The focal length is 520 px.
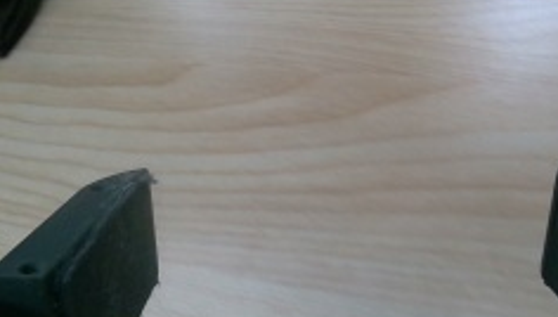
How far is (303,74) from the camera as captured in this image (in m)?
0.197

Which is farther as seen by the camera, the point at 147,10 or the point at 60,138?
the point at 147,10

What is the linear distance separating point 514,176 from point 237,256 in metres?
0.087

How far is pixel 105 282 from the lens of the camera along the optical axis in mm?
78

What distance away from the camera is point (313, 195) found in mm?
163

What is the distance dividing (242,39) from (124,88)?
53 millimetres

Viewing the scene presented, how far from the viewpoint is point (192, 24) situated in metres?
0.232

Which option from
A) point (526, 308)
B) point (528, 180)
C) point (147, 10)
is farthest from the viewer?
point (147, 10)

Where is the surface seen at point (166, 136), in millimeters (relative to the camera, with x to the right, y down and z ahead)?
(-41, -8, 193)

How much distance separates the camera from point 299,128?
7.11 inches

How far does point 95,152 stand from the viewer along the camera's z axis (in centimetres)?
19.6

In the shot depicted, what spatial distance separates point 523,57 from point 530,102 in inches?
0.85

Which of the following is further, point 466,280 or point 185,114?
point 185,114

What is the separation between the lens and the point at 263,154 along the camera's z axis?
0.177 m

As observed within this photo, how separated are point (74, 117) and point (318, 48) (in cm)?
10.1

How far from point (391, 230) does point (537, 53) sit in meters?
0.088

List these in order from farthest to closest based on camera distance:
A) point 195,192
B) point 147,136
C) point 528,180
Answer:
point 147,136
point 195,192
point 528,180

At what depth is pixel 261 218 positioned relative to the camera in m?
0.162

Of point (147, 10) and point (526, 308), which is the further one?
point (147, 10)

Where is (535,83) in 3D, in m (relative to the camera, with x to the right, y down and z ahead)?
(0.087, -0.025, 0.170)

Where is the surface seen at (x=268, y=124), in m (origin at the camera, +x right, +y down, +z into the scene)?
(-0.004, -0.012, 0.185)

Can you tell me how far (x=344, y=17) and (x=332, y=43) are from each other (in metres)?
0.016

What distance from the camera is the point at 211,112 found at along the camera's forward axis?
19.6 cm
